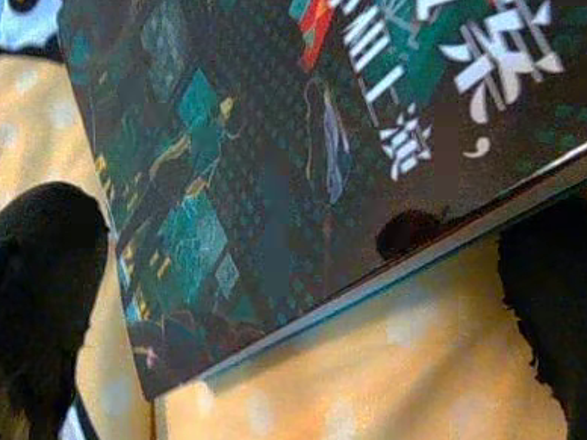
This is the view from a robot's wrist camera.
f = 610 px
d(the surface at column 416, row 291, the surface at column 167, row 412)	95 millimetres.
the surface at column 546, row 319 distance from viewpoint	87 millimetres.
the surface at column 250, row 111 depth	123 millimetres.
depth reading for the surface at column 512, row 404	104 millimetres.
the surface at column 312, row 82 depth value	105 millimetres.
